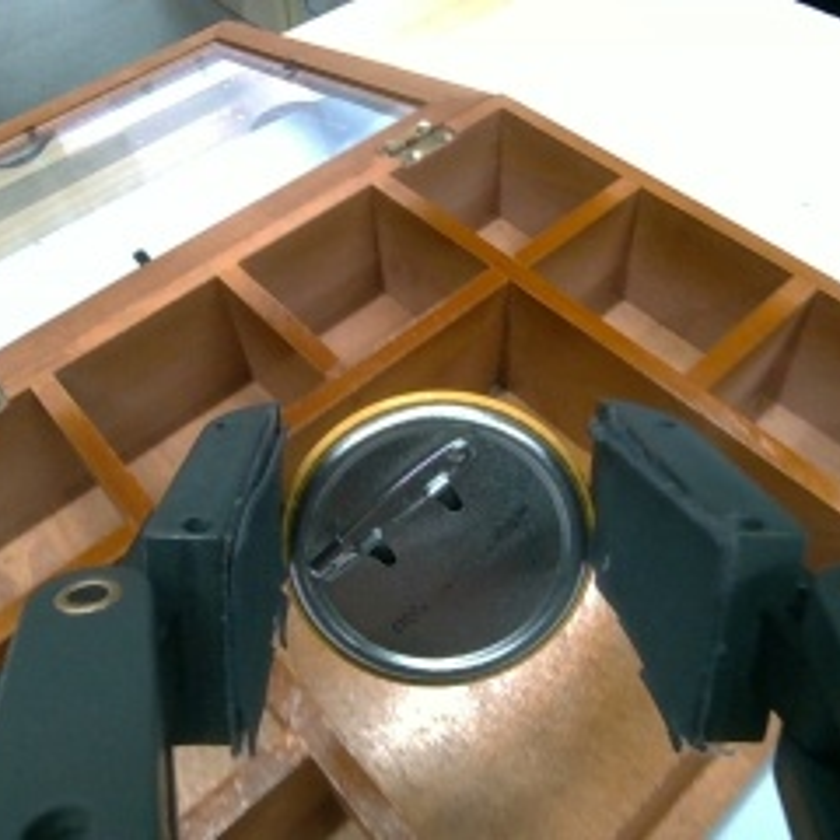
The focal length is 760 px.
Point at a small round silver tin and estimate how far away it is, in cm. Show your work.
Position in the image: (439, 516)
Opposite edges: (439, 393), (439, 680)
Span in pixels = 680 - 393 = 287 px
Actual span ≈ 3.7 cm
Depth = focal length * actual span / span in pixels = 760 * 3.7 / 287 = 9.8 cm
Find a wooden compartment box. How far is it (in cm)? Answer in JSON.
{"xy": [428, 257], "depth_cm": 25.3}
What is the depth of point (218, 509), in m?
0.075
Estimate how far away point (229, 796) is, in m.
0.148
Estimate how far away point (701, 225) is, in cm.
23.9
